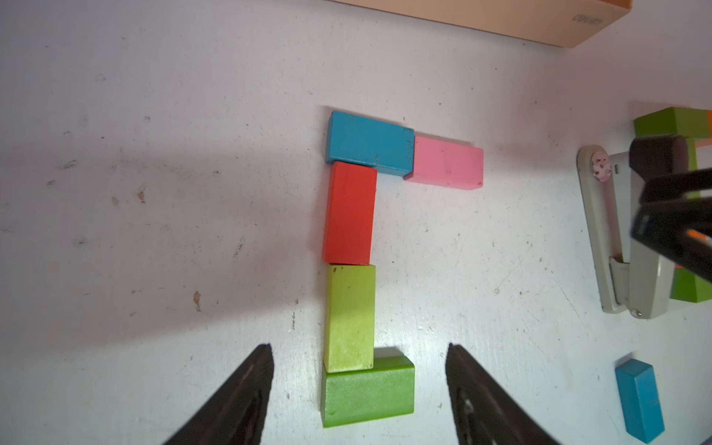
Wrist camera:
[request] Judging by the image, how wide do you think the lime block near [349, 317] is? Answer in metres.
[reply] about 0.030 metres
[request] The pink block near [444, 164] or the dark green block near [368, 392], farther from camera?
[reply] the pink block
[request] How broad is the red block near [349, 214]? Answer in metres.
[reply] about 0.030 metres
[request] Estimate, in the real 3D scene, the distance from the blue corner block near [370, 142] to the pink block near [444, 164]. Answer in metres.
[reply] about 0.056 metres
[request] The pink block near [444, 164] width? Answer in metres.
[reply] about 0.031 metres
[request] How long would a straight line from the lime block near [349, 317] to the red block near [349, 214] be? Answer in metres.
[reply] about 0.059 metres
